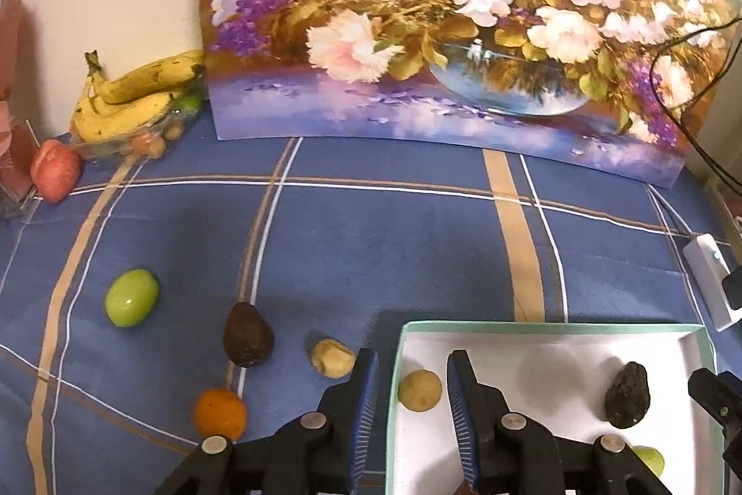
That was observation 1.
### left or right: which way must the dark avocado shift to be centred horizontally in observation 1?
Right.

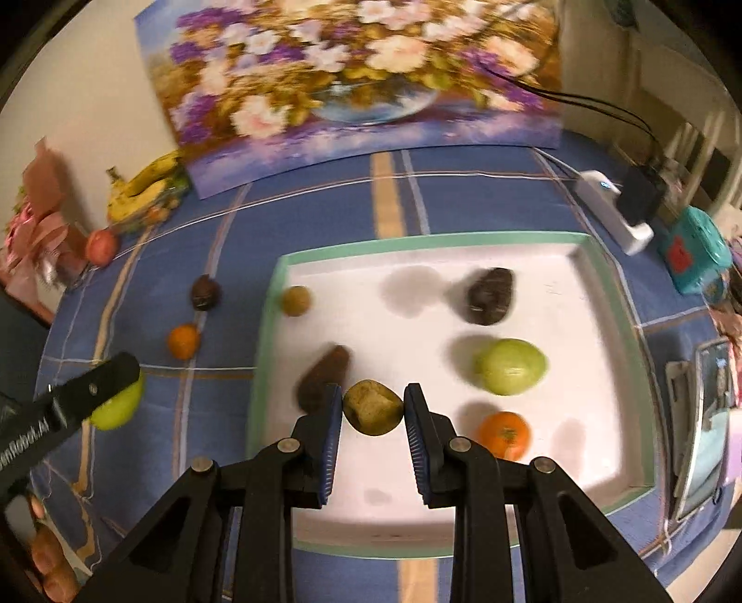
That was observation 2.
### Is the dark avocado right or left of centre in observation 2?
Right.

